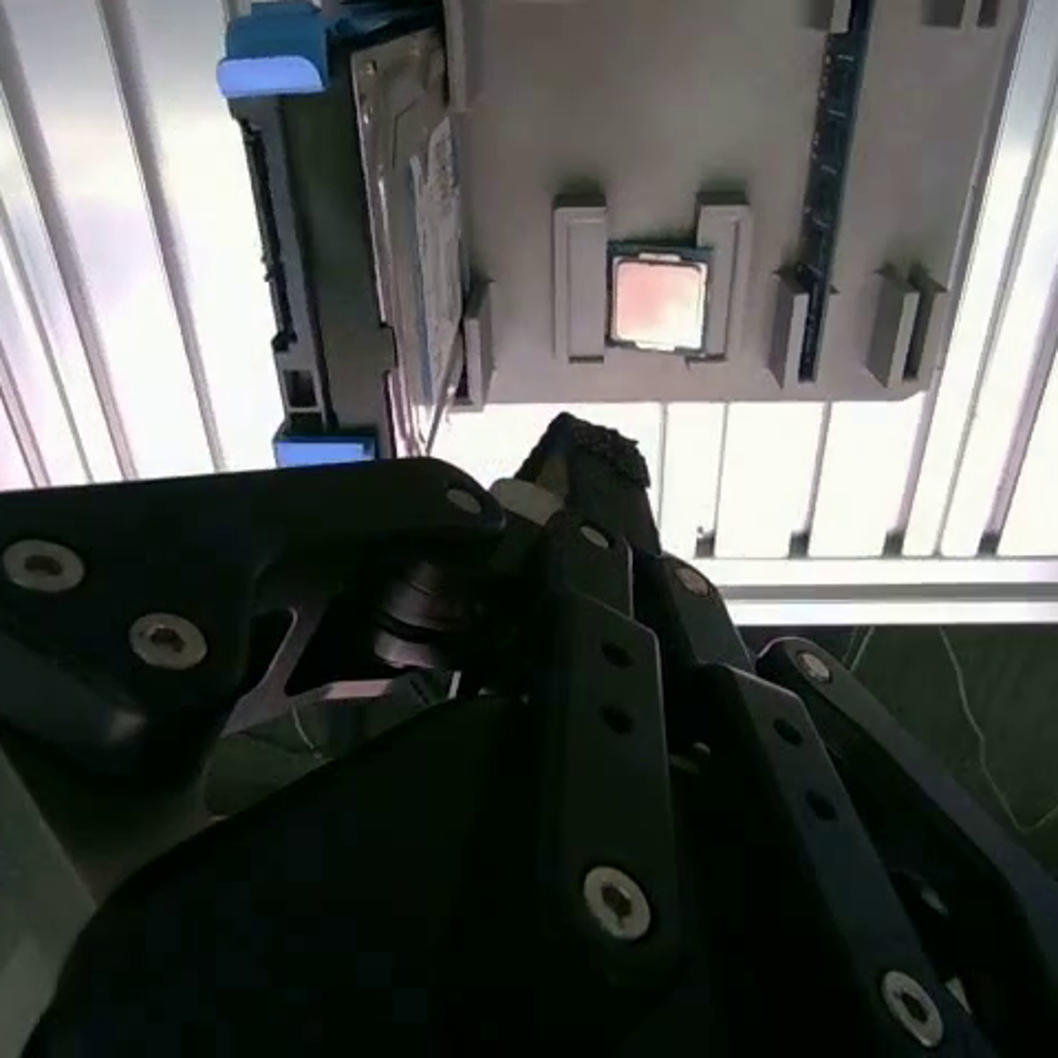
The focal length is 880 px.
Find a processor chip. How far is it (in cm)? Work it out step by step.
Position in the image: (657, 287)
Edges: (659, 254), (659, 349)
Span in pixels = 349 − 254 = 95 px
Actual span ≈ 3.3 cm
Distance from the camera = focal length × actual span ÷ span in pixels = 880 × 3.3 ÷ 95 = 30.6 cm
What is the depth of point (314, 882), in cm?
6.3
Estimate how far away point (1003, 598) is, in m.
0.385
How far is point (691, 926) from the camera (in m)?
0.071
